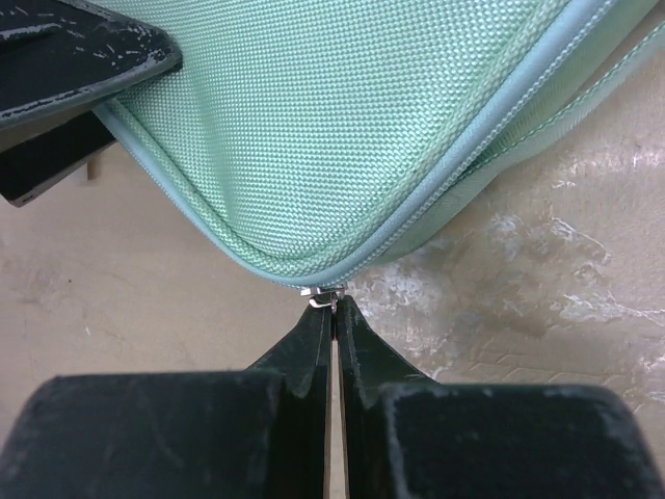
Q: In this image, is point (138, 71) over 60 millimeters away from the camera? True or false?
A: true
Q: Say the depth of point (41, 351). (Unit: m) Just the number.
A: 0.345
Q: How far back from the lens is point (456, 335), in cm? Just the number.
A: 19.0
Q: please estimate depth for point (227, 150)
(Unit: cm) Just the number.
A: 13.5
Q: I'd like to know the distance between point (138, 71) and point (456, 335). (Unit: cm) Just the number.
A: 16.7
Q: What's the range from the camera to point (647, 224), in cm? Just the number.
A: 15.5
